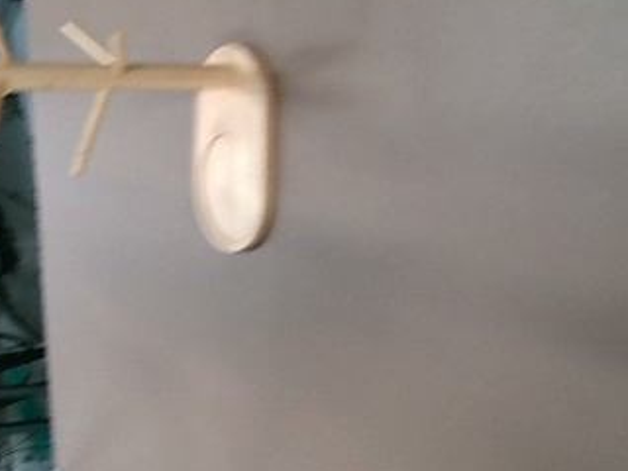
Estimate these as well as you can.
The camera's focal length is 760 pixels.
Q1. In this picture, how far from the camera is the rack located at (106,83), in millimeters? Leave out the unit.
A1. 716

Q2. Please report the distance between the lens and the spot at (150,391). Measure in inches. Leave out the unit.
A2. 43.7

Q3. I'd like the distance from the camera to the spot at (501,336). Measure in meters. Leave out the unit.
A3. 0.572

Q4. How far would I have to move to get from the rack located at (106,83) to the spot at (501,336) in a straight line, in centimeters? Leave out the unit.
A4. 42.6

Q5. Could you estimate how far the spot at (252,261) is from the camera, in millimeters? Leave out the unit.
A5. 837

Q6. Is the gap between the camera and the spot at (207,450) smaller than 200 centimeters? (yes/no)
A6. Yes

